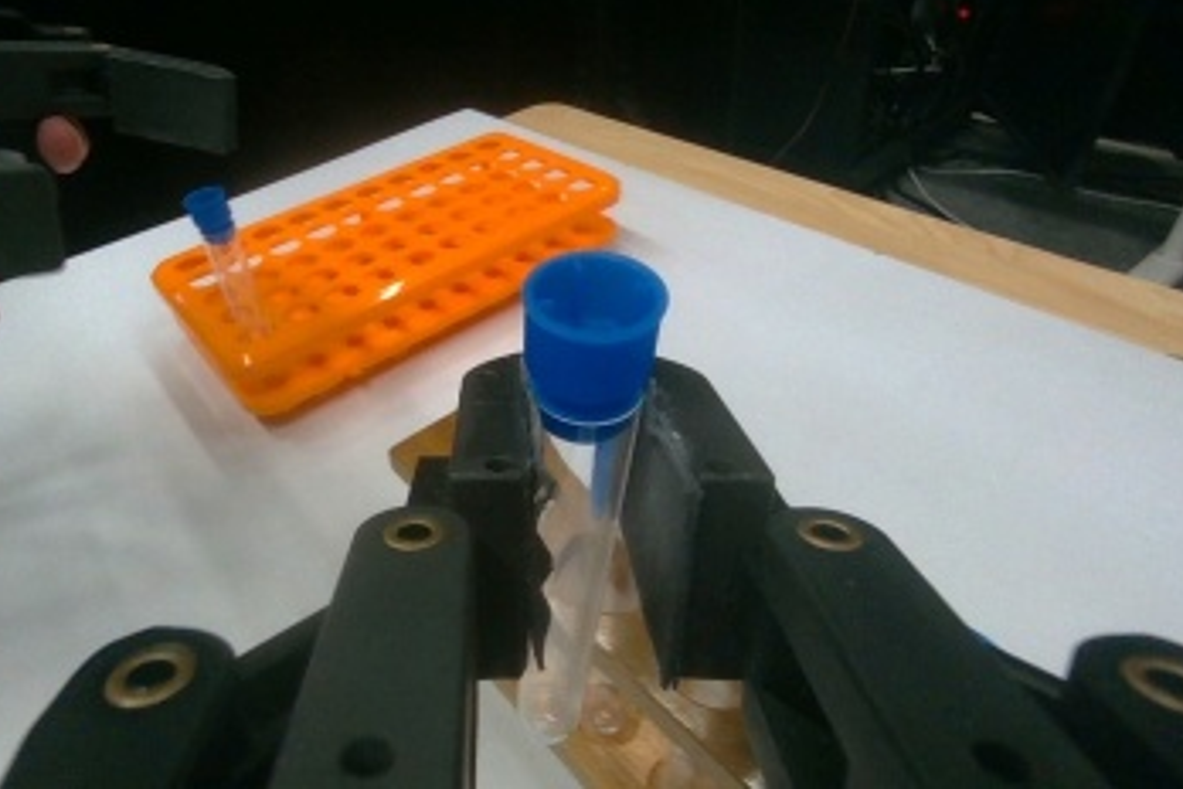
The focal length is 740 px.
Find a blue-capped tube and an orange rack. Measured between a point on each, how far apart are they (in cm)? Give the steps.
Blue-capped tube: at (593, 294), depth: about 7.2 cm
Orange rack: at (389, 260), depth: about 38.0 cm
Offset in the image plane: about 8.6 cm
Depth offset = 38.0 - 7.2 = 30.8 cm
Straight-line distance = sqrt(offset in the image plane^2 + depth offset^2) = sqrt(8.6^2 + 30.8^2) = 32.0 cm
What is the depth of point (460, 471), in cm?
7.4
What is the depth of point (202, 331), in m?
0.348
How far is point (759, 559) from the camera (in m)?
0.075
